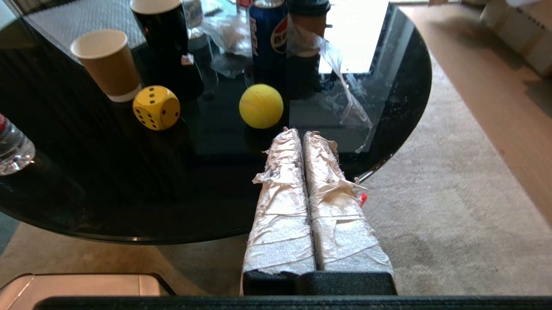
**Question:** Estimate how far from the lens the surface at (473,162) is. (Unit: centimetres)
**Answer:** 92.7

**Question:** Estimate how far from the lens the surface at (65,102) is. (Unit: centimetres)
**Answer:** 48.3

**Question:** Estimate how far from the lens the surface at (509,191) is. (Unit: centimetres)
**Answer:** 85.6

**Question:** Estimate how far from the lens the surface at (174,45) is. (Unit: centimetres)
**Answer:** 53.7

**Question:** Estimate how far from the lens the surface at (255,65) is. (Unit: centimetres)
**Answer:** 54.3

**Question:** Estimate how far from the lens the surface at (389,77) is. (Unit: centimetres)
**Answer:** 52.5

